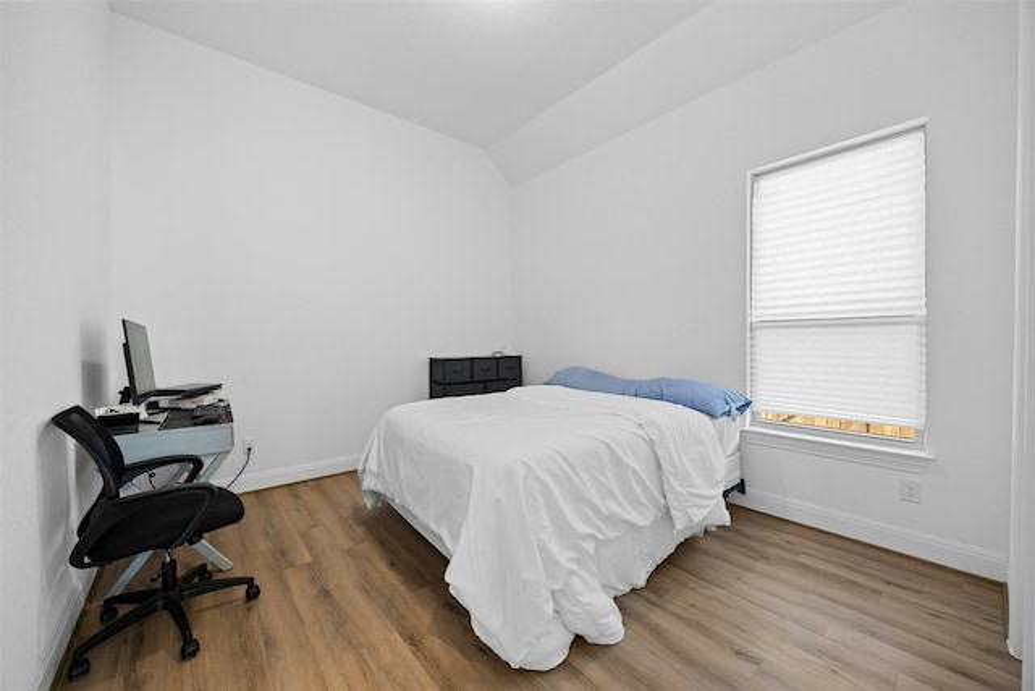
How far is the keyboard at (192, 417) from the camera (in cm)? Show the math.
Edges: (162, 420), (232, 412)
Physical span ~ 36.8 cm
Span in pixels = sqrt((232 - 162)**2 + (420 - 412)**2) = 70 px
Focal length ~ 410 px
Depth = focal length * physical span / span in pixels = 410 * 36.8 / 70 = 215.5 cm
